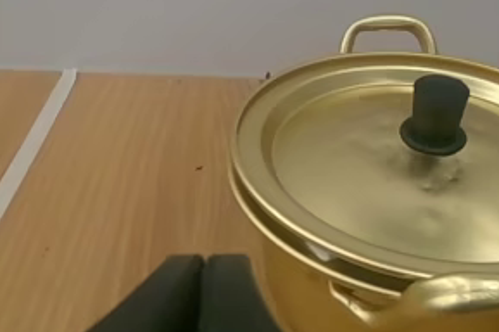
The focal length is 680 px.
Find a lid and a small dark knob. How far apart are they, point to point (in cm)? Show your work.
Lid: pixel (473, 170), depth ≈ 26.9 cm
Small dark knob: pixel (432, 130), depth ≈ 27.1 cm
Difference across the image ≈ 2.3 cm
Depth difference = 27.1 - 26.9 = 0.2 cm
Straight-line distance = sqrt(difference across the image^2 + depth difference^2) = sqrt(2.3^2 + 0.2^2) = 2.3 cm
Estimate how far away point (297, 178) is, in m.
0.268
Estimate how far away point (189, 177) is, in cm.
38.7
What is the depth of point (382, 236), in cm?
23.7
